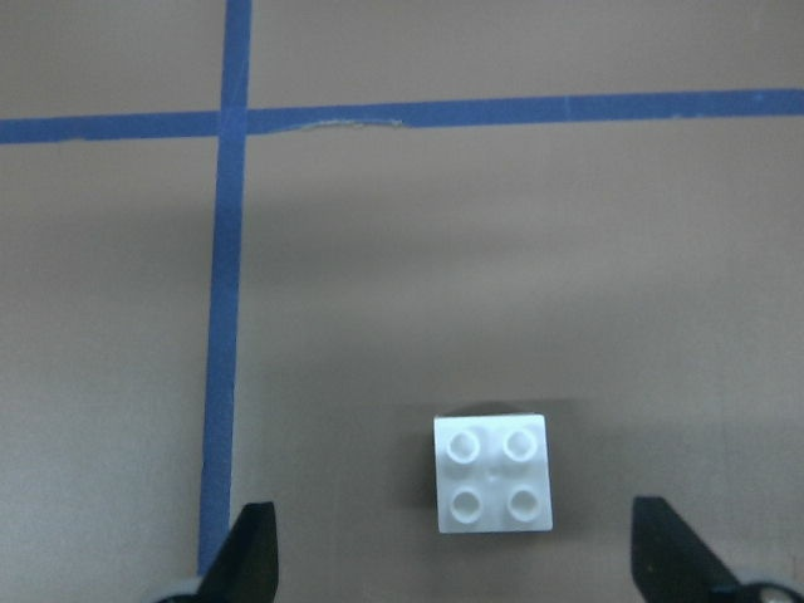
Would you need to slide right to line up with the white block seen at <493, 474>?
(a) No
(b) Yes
b
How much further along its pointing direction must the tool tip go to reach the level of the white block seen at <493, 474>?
0.007m.
